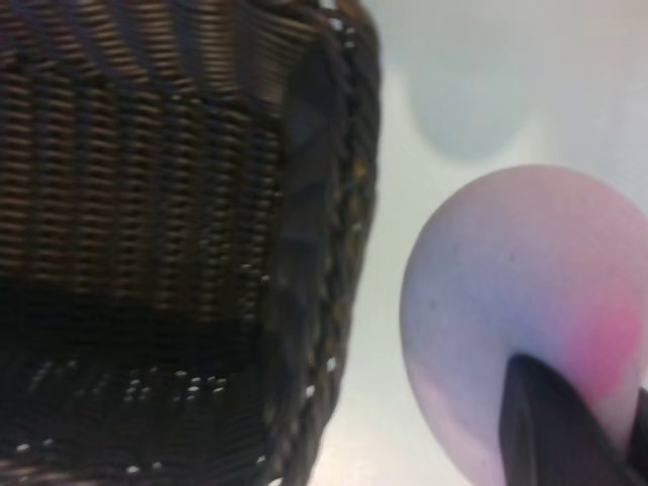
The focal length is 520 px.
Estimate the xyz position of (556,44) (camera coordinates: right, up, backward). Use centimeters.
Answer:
(11.9, 9.7, -27.1)

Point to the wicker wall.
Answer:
(314, 252)

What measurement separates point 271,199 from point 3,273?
143 mm

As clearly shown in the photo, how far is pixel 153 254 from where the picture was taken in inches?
10.68

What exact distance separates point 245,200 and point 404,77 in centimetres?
10.5

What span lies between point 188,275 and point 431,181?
13.6cm

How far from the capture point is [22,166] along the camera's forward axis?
0.890 ft

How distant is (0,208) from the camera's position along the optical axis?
271 millimetres

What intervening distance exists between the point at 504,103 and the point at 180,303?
19.8 cm

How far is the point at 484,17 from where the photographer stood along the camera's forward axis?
275 mm

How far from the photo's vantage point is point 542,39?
271 mm

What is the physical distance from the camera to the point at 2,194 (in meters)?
0.271

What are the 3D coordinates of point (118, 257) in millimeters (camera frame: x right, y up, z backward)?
(-108, -13, -271)

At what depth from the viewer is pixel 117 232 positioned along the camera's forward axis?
27.1cm

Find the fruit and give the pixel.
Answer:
(525, 314)

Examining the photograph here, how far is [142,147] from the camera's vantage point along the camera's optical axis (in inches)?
10.64
